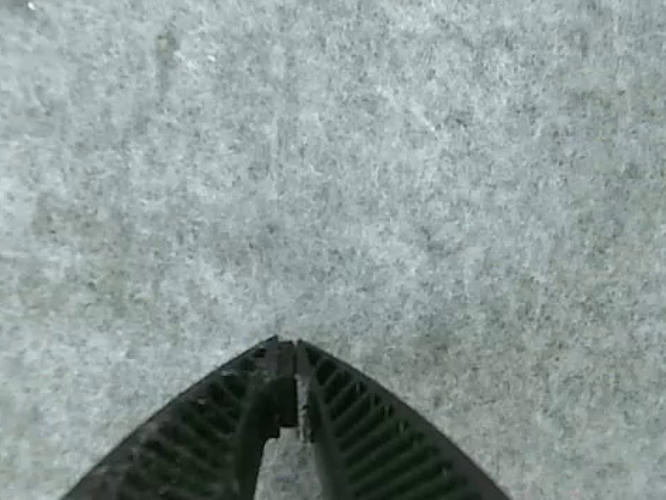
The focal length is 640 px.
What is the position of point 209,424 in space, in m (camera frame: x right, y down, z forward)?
(-0.020, 0.028, 0.103)

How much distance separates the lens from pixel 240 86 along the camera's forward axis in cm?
13.9

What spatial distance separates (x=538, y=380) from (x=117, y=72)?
113 mm

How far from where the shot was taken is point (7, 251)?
5.12 inches

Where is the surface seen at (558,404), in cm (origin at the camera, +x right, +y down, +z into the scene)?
(5.1, 3.5, 14.4)

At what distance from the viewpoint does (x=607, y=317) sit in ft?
0.482

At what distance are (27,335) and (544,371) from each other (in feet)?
0.363

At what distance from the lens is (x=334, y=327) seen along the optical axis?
0.138 m

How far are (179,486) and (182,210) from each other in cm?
6.2

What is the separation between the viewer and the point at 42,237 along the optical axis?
0.430 feet

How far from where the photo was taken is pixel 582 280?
0.147 metres

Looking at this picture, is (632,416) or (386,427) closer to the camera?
(386,427)

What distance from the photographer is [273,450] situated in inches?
5.32

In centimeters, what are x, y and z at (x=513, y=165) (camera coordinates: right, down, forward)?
(4.1, -1.9, 14.6)

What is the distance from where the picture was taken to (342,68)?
5.60 inches

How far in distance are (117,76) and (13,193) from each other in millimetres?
32

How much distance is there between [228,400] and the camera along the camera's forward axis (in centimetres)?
11.1

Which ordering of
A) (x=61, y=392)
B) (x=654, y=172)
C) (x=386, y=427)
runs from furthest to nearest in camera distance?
1. (x=654, y=172)
2. (x=61, y=392)
3. (x=386, y=427)

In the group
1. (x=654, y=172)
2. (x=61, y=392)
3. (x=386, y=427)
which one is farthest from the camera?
(x=654, y=172)

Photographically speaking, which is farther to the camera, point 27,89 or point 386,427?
point 27,89

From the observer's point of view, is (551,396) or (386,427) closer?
(386,427)

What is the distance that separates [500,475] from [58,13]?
0.137 meters

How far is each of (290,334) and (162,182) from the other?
42 millimetres
